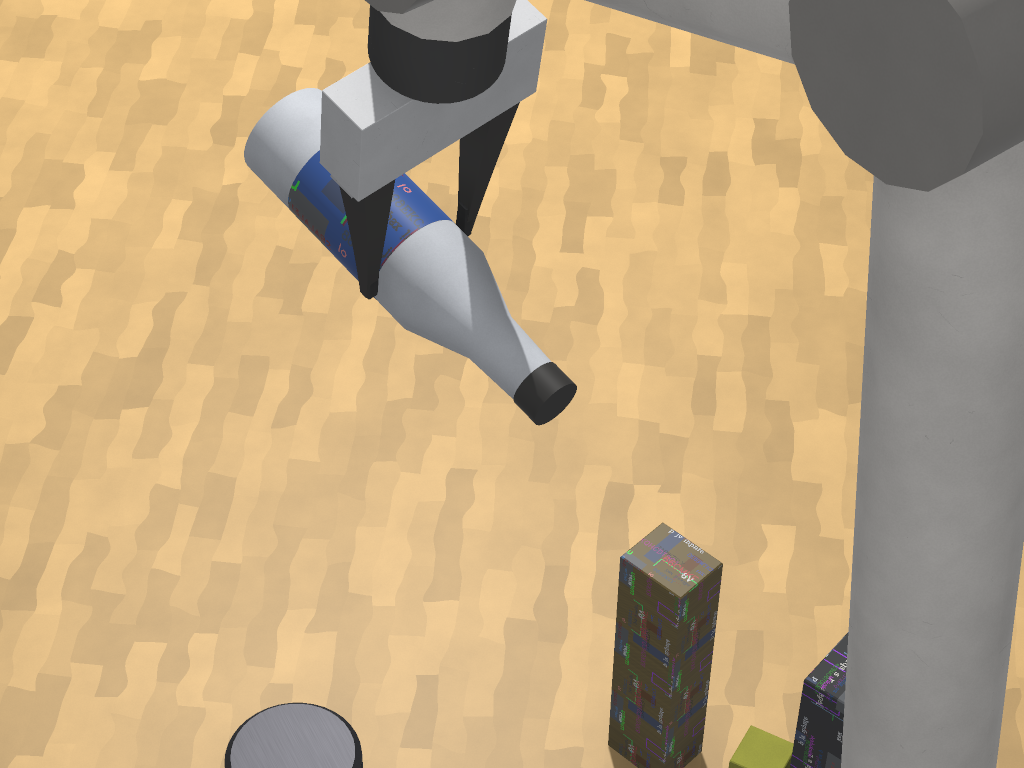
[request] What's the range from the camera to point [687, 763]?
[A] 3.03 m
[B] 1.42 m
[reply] B
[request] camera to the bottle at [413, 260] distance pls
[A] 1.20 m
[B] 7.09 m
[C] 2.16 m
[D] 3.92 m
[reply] A
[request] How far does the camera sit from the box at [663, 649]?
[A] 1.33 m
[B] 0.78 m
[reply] A
